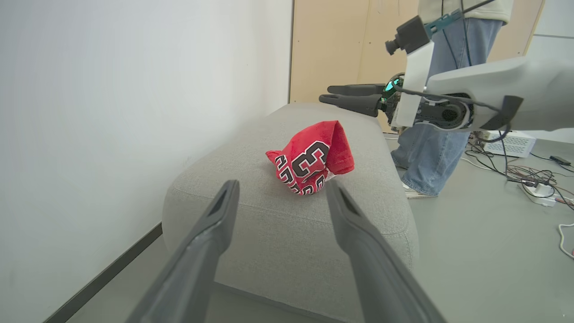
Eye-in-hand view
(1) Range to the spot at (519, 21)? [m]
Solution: 1.411 metres.
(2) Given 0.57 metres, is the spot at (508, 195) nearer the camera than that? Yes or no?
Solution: No.
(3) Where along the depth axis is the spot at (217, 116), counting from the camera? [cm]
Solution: 102.5 centimetres.
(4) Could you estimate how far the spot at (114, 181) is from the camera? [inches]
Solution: 23.9 inches.
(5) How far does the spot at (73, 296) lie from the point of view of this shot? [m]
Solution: 0.536 metres.
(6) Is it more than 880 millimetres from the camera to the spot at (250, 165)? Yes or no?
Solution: No.
